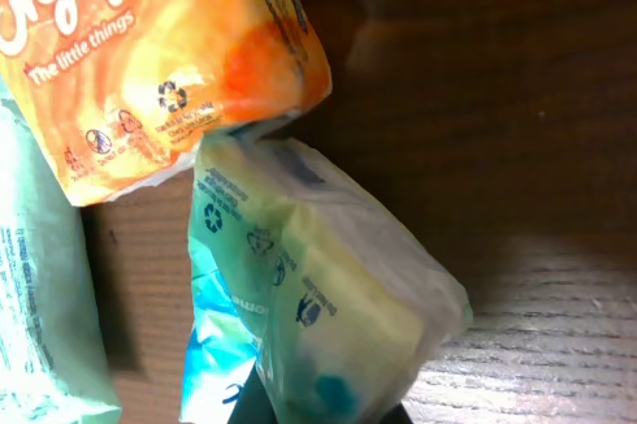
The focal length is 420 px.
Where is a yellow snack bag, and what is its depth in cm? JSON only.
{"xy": [133, 73], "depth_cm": 6.6}
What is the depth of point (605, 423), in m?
0.088
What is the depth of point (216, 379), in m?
0.098
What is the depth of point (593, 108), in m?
0.070
